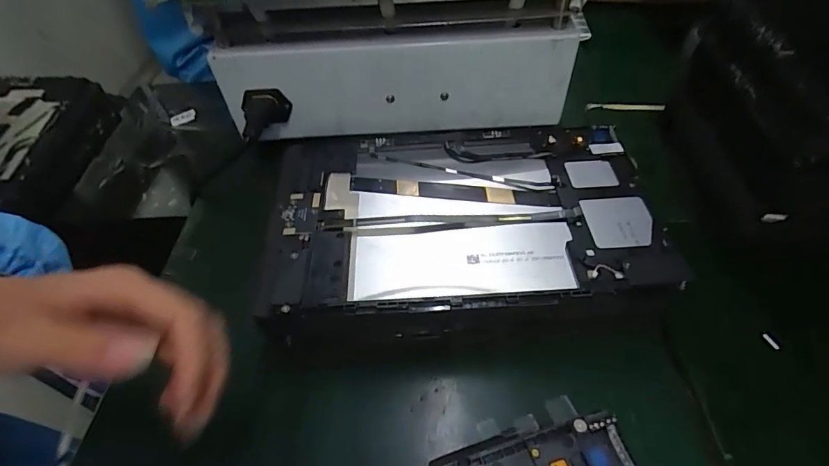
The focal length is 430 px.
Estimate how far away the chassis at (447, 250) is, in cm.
28.9
